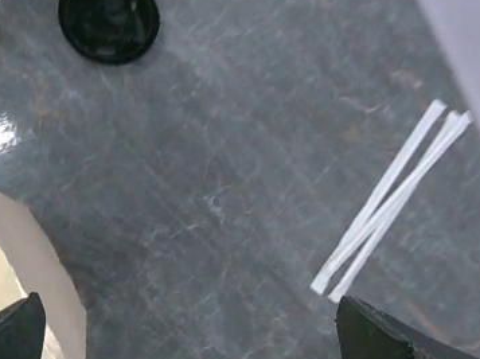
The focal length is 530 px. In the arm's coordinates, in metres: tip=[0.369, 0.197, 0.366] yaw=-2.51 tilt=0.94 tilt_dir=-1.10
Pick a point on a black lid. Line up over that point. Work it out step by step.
Black lid: pixel (108, 11)
Where the gripper would land: (110, 286)
Offset right in the picture: about -0.004 m
Offset up in the picture: about 0.255 m
Picture right, in the arm's axes = (cos(yaw), sin(yaw)) = (cos(-2.51), sin(-2.51)) = (-0.807, -0.590)
Picture up, in the arm's axes = (-sin(yaw), cos(yaw)) = (0.590, -0.807)
Move = offset right * picture right + offset up * picture up = -0.004 * (-0.807, -0.590) + 0.255 * (0.590, -0.807) = (0.154, -0.203) m
Goal = tip + move = (0.369, 0.197) + (0.154, -0.203) = (0.523, -0.006) m
Length of the move = sqrt(0.154^2 + (-0.203)^2) = 0.255 m
Lined up before moving (within 0.02 m)? 0.255 >= 0.02, so no
